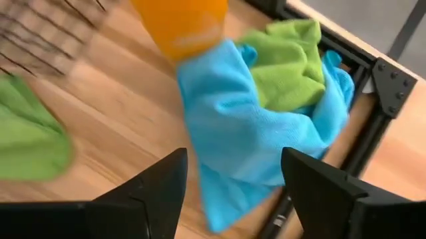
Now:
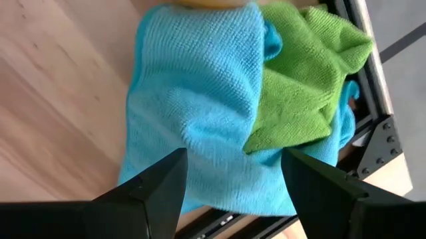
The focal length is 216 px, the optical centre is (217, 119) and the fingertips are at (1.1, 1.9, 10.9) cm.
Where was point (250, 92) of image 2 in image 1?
[244, 79]
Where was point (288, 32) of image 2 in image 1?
[257, 43]
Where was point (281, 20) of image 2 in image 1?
[251, 39]
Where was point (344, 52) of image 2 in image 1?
[303, 36]
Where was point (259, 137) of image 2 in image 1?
[273, 108]
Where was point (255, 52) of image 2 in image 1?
[237, 59]
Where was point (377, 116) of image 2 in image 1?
[368, 64]
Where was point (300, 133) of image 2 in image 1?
[300, 95]
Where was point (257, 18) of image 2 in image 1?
[230, 44]
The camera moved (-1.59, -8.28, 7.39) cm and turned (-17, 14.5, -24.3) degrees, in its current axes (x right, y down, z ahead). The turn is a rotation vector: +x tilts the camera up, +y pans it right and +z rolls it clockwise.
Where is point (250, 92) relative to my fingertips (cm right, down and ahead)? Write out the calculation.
In image 1: (244, 79)
Lens distortion: small
With the camera's turn undone = (244, 79) rotated by (17, -14.5, 24.3) degrees = (220, 14)
Parallax in y = 14 − 92 = -78 px
Pixels from centre = 14 − 119 = -105 px
Depth = (focal length × move down − pixels from centre × move ahead) ÷ parallax = (216 × (-8.28) − (-105) × 7.39) ÷ (-78) = (-1788.48 − (-775.95)) ÷ (-78) = -1012.53 ÷ (-78) = 13.0 cm
Right of the camera = (x − centre x) × depth ÷ focal length = (250 − 217) × 13.0 ÷ 216 = 2.0 cm
Down from the camera = (y − centre y) × depth ÷ focal length = (92 − 119) × 13.0 ÷ 216 = -1.6 cm
From the fingertips = (right, down, depth) − fingertips = (2.0, -1.6, 13.0) − (1.1, 1.9, 10.9) = (0.9, -3.5, 2.1) cm
Between the fingers? no
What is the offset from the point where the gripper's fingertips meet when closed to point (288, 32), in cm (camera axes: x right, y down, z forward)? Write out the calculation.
In image 1: (257, 43)
Lens distortion: small
With the camera's turn undone = (257, 43) rotated by (17, -14.5, 24.3) degrees = (250, -18)
Parallax in y = -18 − 32 = -50 px
Pixels from centre = -18 − 119 = -137 px
Depth = (focal length × move down − pixels from centre × move ahead) ÷ parallax = (216 × (-8.28) − (-137) × 7.39) ÷ (-50) = (-1788.48 − (-1012.43)) ÷ (-50) = -776.05 ÷ (-50) = 15.5 cm
Right of the camera = (x − centre x) × depth ÷ focal length = (288 − 217) × 15.5 ÷ 216 = 5.1 cm
Down from the camera = (y − centre y) × depth ÷ focal length = (32 − 119) × 15.5 ÷ 216 = -6.2 cm
From the fingertips = (right, down, depth) − fingertips = (5.1, -6.2, 15.5) − (1.1, 1.9, 10.9) = (4.0, -8.1, 4.6) cm
Between the fingers? no
